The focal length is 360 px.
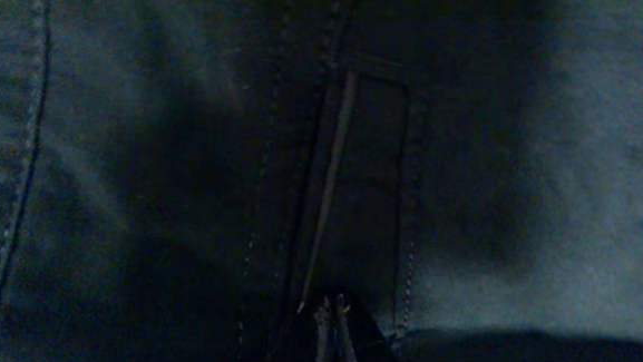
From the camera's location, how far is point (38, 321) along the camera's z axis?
86 mm

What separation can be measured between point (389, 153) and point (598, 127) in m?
0.066

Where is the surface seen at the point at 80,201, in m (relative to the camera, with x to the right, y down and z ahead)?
(-0.057, 0.005, 0.087)

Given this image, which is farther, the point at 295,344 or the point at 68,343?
the point at 68,343

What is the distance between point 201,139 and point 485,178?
0.078 meters

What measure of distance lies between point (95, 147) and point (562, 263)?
5.23 inches

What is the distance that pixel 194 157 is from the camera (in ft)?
0.295

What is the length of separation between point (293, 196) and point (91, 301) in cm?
5.4

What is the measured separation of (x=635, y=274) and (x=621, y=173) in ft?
0.110

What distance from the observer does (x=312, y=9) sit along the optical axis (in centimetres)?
8.5

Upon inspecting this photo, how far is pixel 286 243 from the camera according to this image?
0.094m

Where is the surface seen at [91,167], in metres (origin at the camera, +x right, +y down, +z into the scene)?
(-0.054, -0.003, 0.087)

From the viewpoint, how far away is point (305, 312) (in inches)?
3.09

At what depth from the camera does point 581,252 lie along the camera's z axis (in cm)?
10.8

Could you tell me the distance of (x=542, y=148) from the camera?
103 millimetres

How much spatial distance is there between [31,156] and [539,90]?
5.12 inches

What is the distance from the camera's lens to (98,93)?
0.279 feet

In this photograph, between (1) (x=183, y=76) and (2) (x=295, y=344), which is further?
(1) (x=183, y=76)

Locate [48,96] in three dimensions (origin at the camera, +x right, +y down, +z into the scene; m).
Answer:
(-0.061, -0.019, 0.082)

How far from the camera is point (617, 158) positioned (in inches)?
4.16
